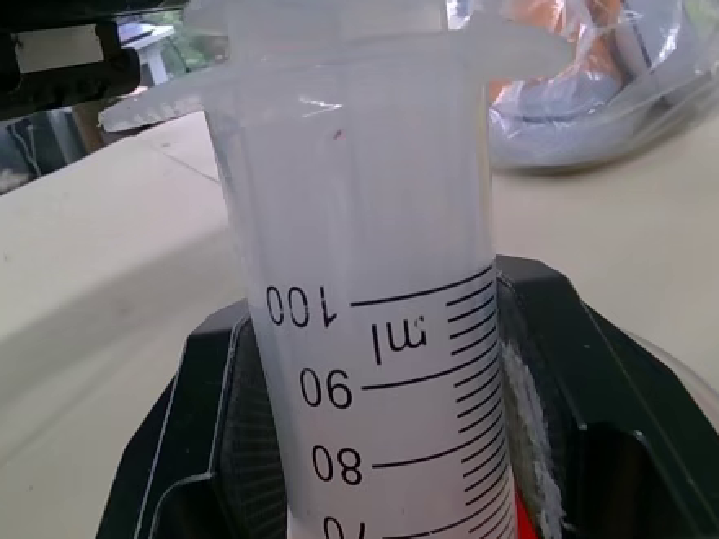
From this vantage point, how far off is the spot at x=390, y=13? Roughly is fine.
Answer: 7 centimeters
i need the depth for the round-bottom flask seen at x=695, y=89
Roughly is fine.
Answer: I'd need a view that shows the round-bottom flask, and this one doesn't.
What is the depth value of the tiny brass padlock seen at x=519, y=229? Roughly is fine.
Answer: This photo doesn't show any tiny brass padlock.
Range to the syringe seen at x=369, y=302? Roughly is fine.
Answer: 7 centimeters
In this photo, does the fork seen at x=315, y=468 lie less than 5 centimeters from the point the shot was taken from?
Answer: I can't answer that: there isn't a fork in the photo.
